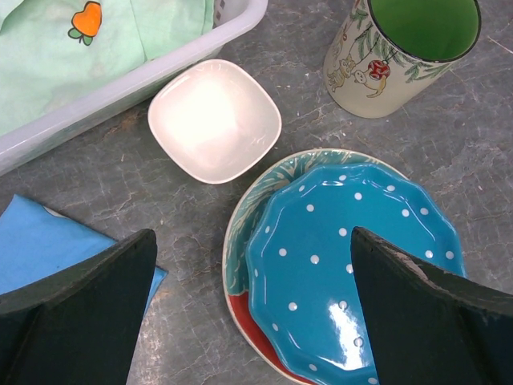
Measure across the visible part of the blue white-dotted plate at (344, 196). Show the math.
True size ≈ 19.3 cm
Edge pixels: (275, 349), (412, 182)
Apparent size = sqrt((412 - 275)^2 + (349 - 182)^2) = 216 px
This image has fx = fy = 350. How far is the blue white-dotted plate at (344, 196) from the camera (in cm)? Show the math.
Depth = focal length * true size / apparent size = 350 * 19.3 / 216 = 31.3 cm
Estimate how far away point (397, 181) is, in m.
0.324
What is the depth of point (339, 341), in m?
0.295
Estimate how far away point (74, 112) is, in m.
0.229
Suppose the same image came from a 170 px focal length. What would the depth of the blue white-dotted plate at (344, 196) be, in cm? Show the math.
Depth = focal length * true size / apparent size = 170 * 19.3 / 216 = 15.2 cm
